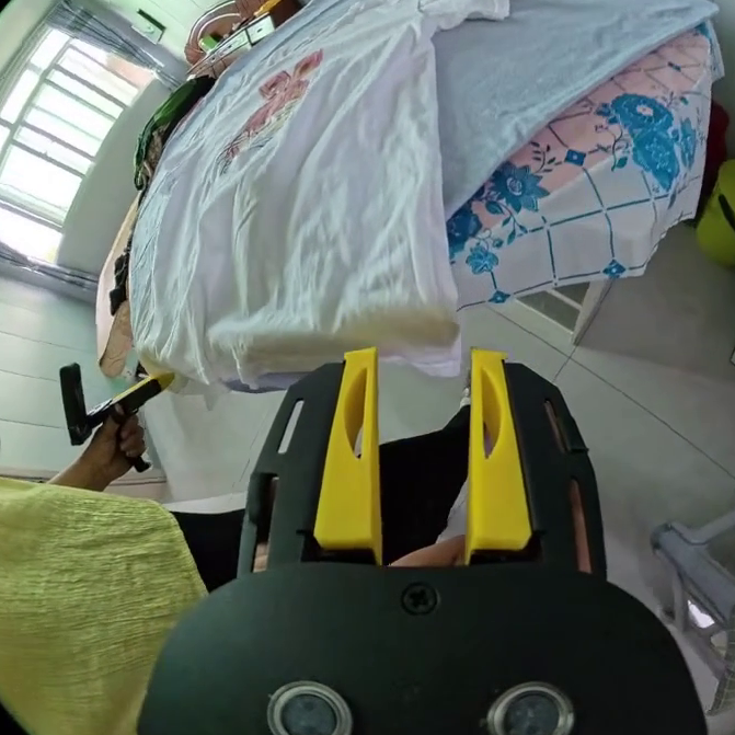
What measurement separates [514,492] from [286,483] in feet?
0.18

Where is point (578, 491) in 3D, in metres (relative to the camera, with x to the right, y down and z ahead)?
(0.051, 0.031, 0.060)

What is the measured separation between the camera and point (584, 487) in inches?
2.35

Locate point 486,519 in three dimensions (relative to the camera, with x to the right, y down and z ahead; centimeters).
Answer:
(2.6, 3.4, 6.0)

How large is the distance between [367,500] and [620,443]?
914mm

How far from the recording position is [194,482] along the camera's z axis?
1668 mm

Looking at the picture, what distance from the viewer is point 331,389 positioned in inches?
3.92

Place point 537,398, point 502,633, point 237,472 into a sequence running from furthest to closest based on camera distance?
point 237,472 > point 537,398 > point 502,633

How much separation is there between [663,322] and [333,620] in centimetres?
103.2

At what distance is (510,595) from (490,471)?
3.2cm

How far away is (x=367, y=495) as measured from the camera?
2.72 inches

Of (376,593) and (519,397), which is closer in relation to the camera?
(376,593)

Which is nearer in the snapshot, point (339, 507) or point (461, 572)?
point (461, 572)

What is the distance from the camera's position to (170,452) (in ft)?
6.19

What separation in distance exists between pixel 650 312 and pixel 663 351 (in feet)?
0.40

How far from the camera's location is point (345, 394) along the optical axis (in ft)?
0.31

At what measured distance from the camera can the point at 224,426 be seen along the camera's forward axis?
5.012ft

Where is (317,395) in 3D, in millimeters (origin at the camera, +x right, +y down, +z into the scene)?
(-16, 9, 98)

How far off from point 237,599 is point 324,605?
0.060ft

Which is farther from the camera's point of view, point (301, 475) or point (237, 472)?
point (237, 472)

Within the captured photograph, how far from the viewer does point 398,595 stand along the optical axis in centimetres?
4.5

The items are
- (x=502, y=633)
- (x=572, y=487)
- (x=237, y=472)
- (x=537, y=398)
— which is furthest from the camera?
(x=237, y=472)

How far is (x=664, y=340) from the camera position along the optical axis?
59.5cm
